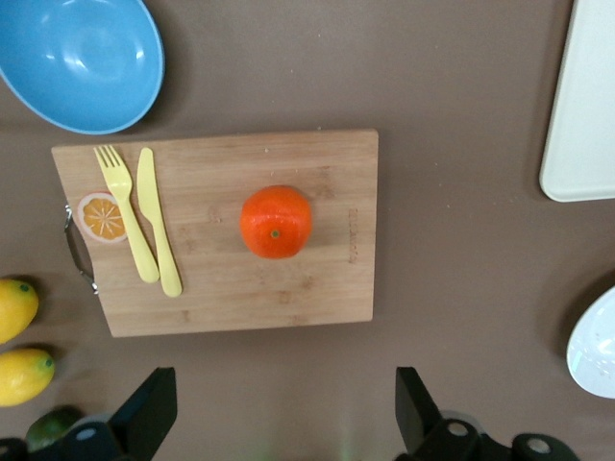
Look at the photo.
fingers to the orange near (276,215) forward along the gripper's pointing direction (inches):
7.7
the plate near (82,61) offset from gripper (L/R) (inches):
7.8 to the left
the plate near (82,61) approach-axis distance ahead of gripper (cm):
19.2
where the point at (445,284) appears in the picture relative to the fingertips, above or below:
above
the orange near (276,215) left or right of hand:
left
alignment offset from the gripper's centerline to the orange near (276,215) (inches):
0.9 to the left, then 2.5 up
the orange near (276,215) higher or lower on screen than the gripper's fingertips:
higher
